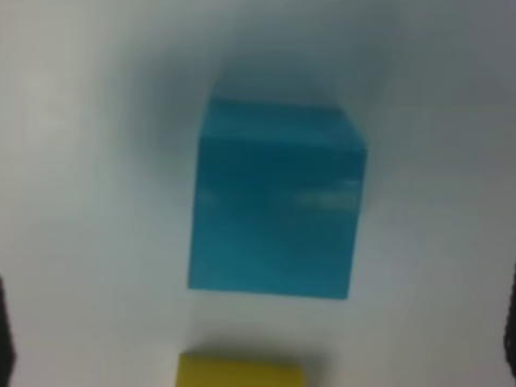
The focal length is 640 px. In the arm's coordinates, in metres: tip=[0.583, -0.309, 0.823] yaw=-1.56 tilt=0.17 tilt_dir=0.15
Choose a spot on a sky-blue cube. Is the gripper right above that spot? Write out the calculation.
Sky-blue cube: at (278, 198)
Spot straight below the gripper: (248, 228)
Error right in the image ≈ 0.007 m
Error up in the image ≈ 0.007 m
Image right, in the arm's axes = (cos(yaw), sin(yaw)) = (cos(-1.56), sin(-1.56)) = (0.011, -1.000)
Image up, in the arm's axes = (-sin(yaw), cos(yaw)) = (1.000, 0.011)
Move = error right * image right + error up * image up = 0.007 * (0.011, -1.000) + 0.007 * (1.000, 0.011) = (0.007, -0.007) m
Goal = tip + move = (0.583, -0.309) + (0.007, -0.007) = (0.590, -0.316) m
Distance to move = sqrt(0.007^2 + (-0.007)^2) = 0.010 m
Lined up (within 0.02 m)? 0.010 < 0.02, so yes
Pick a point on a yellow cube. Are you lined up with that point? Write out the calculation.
Yellow cube: at (241, 372)
Spot straight below the gripper: (248, 228)
Error right in the image ≈ -0.002 m
Error up in the image ≈ -0.063 m
Image right, in the arm's axes = (cos(yaw), sin(yaw)) = (cos(-1.56), sin(-1.56)) = (0.011, -1.000)
Image up, in the arm's axes = (-sin(yaw), cos(yaw)) = (1.000, 0.011)
Move = error right * image right + error up * image up = -0.002 * (0.011, -1.000) + (-0.063) * (1.000, 0.011) = (-0.063, 0.001) m
Goal = tip + move = (0.583, -0.309) + (-0.063, 0.001) = (0.520, -0.308) m
Distance to move = sqrt((-0.063)^2 + 0.001^2) = 0.063 m
Lined up (within 0.02 m)? 0.063 >= 0.02, so no
